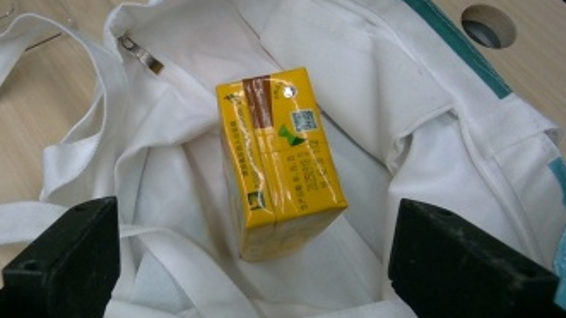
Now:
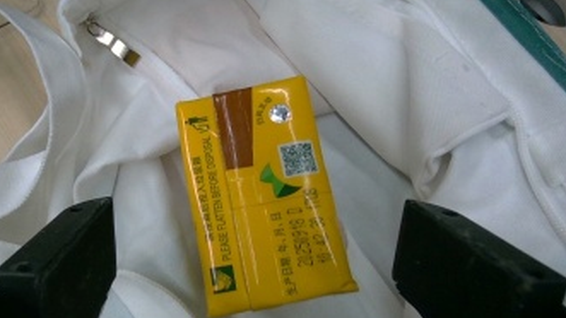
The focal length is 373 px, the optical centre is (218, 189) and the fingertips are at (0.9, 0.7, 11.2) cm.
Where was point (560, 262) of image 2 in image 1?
[494, 213]
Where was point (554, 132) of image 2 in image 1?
[485, 119]
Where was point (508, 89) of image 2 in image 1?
[451, 87]
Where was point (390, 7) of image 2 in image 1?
[362, 29]
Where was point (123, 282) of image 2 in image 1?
[160, 240]
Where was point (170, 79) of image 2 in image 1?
[189, 83]
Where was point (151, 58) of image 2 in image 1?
[172, 67]
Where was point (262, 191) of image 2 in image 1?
[280, 142]
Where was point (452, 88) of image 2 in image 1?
[410, 86]
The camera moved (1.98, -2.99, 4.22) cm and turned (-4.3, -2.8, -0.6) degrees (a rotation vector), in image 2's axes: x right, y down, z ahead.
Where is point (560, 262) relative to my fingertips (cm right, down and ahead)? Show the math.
Same point in image 1: (494, 213)
Lens distortion: small
Corrected for the turn = (494, 213) rotated by (4.3, 2.8, 0.6) degrees = (522, 188)
Disparity in y = 188 - 262 = -74 px
Pixels from centre = 188 - 189 = -1 px
Depth = (focal length · move down - pixels from centre · move ahead) / disparity = (373 · (-2.99) - (-1) · 4.22) / (-74) = (-1115.27 - (-4.22)) / (-74) = -1111.05 / (-74) = 15.0 cm
Right of the camera ≈ 13.9 cm
Down from the camera ≈ 3.0 cm
Offset = (right, down, depth) - fingertips = (13.9, 3.0, 15.0) - (0.9, 0.7, 11.2) = (13.0, 2.3, 3.8) cm
Would the fingertips close on that exact spot? no
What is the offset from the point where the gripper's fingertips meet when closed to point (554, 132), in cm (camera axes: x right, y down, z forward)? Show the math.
Same point in image 1: (485, 119)
Lens distortion: small
Corrected for the turn = (485, 119) rotated by (4.3, 2.8, 0.6) degrees = (520, 89)
Disparity in y = 89 - 132 = -43 px
Pixels from centre = 89 - 189 = -100 px
Depth = (focal length · move down - pixels from centre · move ahead) / disparity = (373 · (-2.99) - (-100) · 4.22) / (-43) = (-1115.27 - (-422)) / (-43) = -693.27 / (-43) = 16.1 cm
Right of the camera ≈ 14.7 cm
Down from the camera ≈ -2.5 cm
Offset = (right, down, depth) - fingertips = (14.7, -2.5, 16.1) - (0.9, 0.7, 11.2) = (13.8, -3.2, 4.9) cm
Would the fingertips close on that exact spot? no
